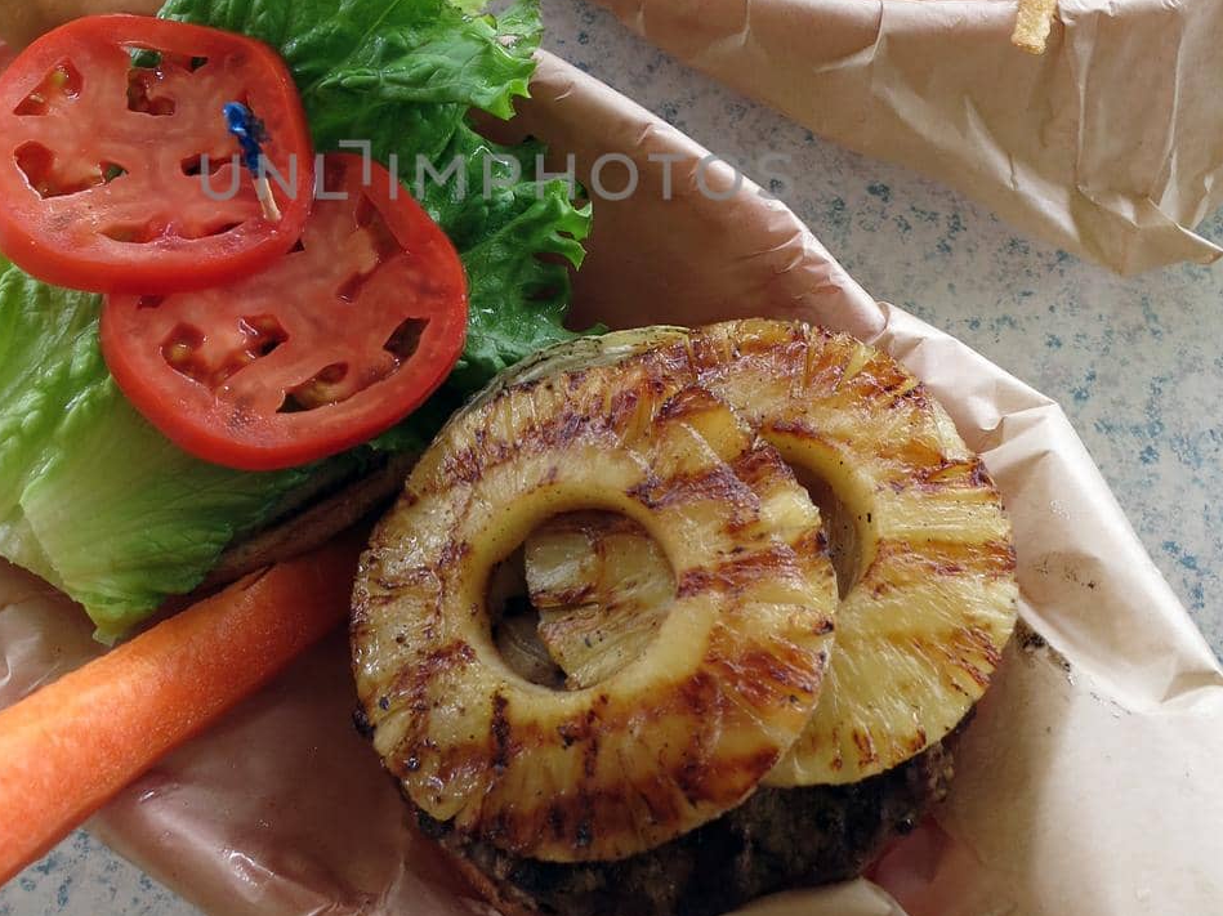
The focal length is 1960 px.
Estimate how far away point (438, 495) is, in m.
0.34
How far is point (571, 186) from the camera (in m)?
0.38
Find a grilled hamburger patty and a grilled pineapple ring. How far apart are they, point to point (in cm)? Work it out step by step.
Grilled hamburger patty: pixel (724, 849), depth ≈ 31.7 cm
Grilled pineapple ring: pixel (670, 684), depth ≈ 30.5 cm
Gap in the image plane ≈ 3.1 cm
Depth gap = 31.7 - 30.5 = 1.2 cm
Distance = sqrt(gap in the image plane^2 + depth gap^2) = sqrt(3.1^2 + 1.2^2) = 3.3 cm
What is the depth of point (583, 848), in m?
0.31
